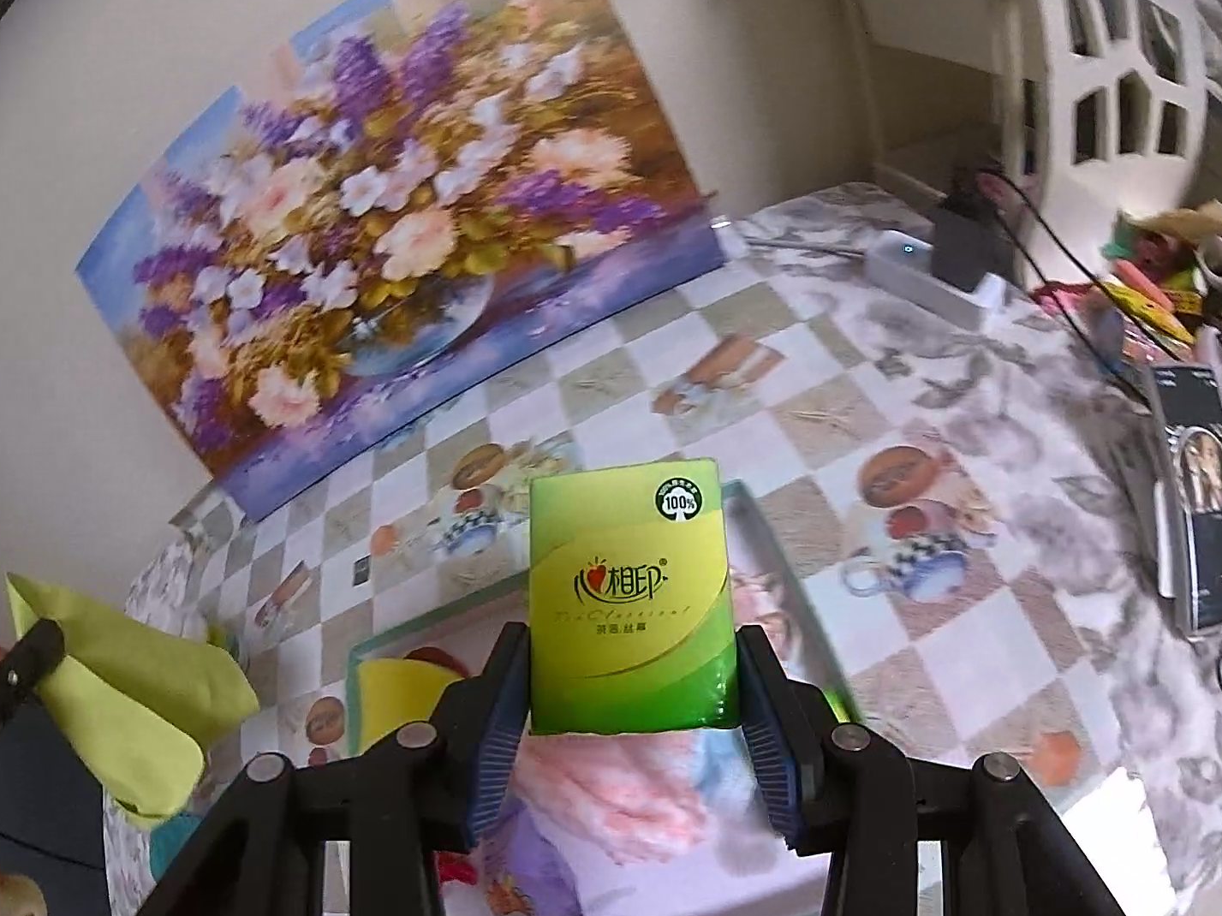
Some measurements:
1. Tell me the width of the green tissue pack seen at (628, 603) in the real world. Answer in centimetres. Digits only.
4.5
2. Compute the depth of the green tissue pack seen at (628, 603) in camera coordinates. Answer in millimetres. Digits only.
114
